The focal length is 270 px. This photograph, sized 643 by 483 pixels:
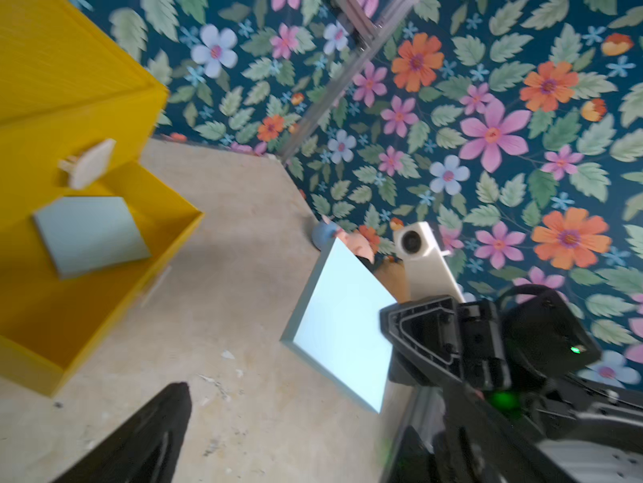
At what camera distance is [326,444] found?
419 millimetres

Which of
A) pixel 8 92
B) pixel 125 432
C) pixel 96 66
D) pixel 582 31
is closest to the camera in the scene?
pixel 125 432

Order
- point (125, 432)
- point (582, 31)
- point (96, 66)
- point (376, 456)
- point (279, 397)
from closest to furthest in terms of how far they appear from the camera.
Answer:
point (125, 432) < point (96, 66) < point (279, 397) < point (376, 456) < point (582, 31)

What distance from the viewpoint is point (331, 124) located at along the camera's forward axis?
2.619 ft

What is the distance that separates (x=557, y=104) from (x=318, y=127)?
0.56 m

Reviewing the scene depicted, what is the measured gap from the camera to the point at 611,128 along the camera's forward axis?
52.0 cm

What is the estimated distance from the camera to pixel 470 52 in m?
0.61

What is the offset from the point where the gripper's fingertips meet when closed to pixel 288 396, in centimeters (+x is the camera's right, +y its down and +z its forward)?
(-5.1, 17.6, 32.5)

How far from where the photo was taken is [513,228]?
0.62 metres

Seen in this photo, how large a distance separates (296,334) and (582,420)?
0.32 meters

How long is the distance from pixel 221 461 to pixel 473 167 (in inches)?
27.90

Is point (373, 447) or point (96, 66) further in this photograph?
point (373, 447)

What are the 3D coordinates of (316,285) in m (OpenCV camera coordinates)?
(-0.003, 0.025, 0.162)

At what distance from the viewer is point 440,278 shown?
0.24 meters

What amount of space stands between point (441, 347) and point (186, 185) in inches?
20.09

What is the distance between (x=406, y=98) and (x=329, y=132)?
0.23m

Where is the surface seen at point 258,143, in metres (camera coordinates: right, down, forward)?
(-0.185, -0.267, 0.785)

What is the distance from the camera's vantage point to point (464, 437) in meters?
0.08

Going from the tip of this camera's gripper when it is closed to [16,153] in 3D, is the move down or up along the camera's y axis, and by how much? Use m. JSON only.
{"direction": "up", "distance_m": 0.097}

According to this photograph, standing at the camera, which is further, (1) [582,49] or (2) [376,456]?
(1) [582,49]

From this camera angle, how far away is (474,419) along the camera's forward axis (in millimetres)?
78

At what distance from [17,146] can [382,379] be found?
246 mm

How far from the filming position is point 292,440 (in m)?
0.39

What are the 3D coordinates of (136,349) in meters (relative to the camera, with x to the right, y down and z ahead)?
(-0.217, 0.118, 0.313)

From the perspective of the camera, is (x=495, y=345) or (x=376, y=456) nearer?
(x=495, y=345)

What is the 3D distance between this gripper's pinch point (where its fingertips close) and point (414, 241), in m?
0.18

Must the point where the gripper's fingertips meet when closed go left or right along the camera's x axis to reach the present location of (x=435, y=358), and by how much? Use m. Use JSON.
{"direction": "right", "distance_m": 0.082}
